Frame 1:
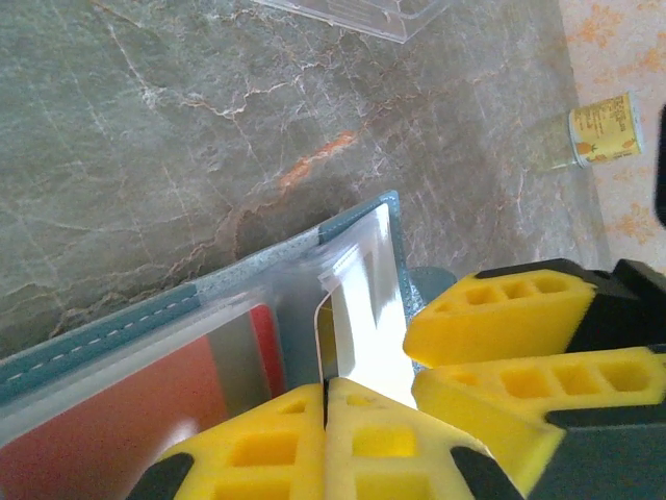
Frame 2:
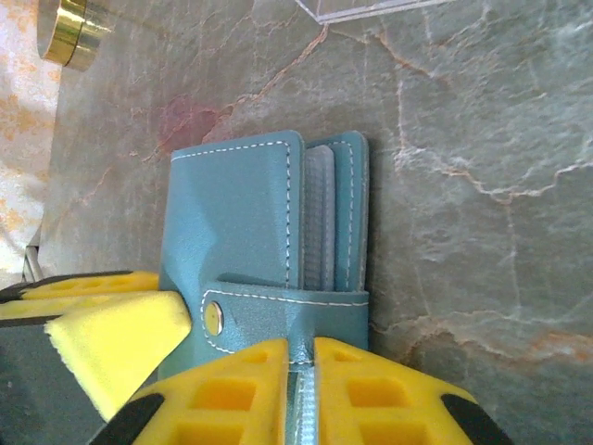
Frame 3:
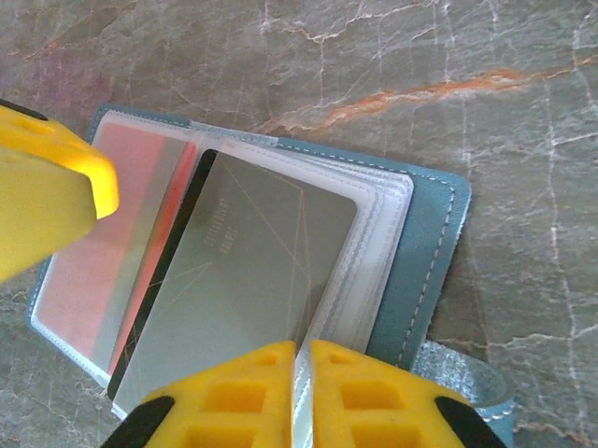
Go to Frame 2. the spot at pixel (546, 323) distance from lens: 3 inches.
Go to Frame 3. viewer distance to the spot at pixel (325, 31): 5 inches.
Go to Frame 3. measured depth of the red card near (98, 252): 6 inches.
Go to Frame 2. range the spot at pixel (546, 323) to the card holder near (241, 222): 3 inches.
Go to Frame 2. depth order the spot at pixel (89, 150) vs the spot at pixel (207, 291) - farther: The spot at pixel (89, 150).
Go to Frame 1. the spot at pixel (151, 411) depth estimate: 4 inches.
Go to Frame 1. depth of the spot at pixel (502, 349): 6 inches.
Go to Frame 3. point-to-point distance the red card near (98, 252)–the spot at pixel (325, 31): 5 inches.
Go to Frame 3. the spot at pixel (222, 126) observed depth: 5 inches.
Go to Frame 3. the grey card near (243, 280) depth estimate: 4 inches.
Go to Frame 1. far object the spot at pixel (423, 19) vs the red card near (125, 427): The spot at pixel (423, 19).
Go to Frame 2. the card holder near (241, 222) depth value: 4 inches.
